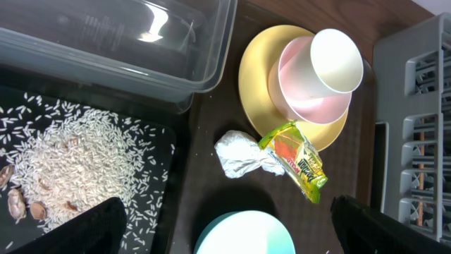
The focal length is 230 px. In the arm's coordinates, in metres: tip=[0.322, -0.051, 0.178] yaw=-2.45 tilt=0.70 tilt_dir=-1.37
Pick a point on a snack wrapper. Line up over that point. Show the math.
Snack wrapper: pixel (285, 143)
Spot straight below the gripper: (167, 178)
Offset right in the picture ~ 0.132 m
Offset up in the picture ~ 0.042 m
Picture right, in the arm's axes = (cos(yaw), sin(yaw)) = (cos(-2.45), sin(-2.45)) = (-0.770, -0.638)
Picture up, in the arm's axes = (-sin(yaw), cos(yaw)) = (0.638, -0.770)
Move = offset right * picture right + offset up * picture up = 0.132 * (-0.770, -0.638) + 0.042 * (0.638, -0.770) = (-0.075, -0.117) m
New position = tip + move = (0.322, -0.051) + (-0.075, -0.117) = (0.247, -0.168) m
Distance to move = sqrt((-0.075)**2 + (-0.117)**2) = 0.139 m
Already lined up (within 0.02 m)? 0.139 >= 0.02, so no
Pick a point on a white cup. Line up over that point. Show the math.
White cup: pixel (321, 73)
Spot straight below the gripper: (167, 178)
Offset right in the picture ~ 0.158 m
Offset up in the picture ~ 0.121 m
Picture right, in the arm's axes = (cos(yaw), sin(yaw)) = (cos(-2.45), sin(-2.45)) = (-0.770, -0.638)
Picture up, in the arm's axes = (-sin(yaw), cos(yaw)) = (0.638, -0.770)
Move = offset right * picture right + offset up * picture up = 0.158 * (-0.770, -0.638) + 0.121 * (0.638, -0.770) = (-0.044, -0.194) m
New position = tip + move = (0.322, -0.051) + (-0.044, -0.194) = (0.278, -0.245) m
Distance to move = sqrt((-0.044)**2 + (-0.194)**2) = 0.199 m
Already lined up (within 0.02 m)? 0.199 >= 0.02, so no
